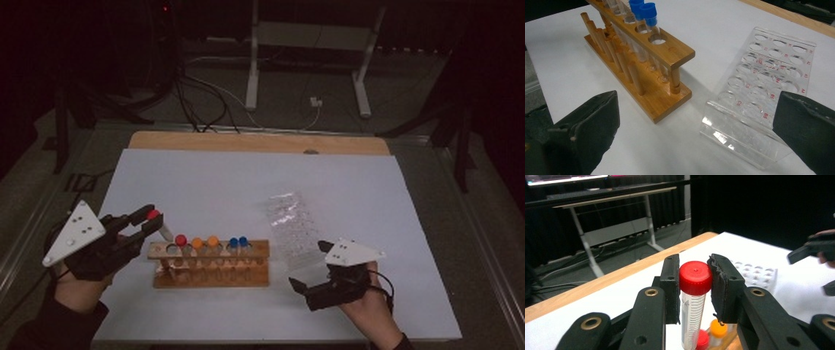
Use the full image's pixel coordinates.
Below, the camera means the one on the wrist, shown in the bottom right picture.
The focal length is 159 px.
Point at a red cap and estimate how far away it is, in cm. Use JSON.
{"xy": [694, 277], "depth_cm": 9.1}
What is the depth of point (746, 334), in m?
0.07
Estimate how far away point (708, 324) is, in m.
0.34
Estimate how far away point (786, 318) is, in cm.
5.5
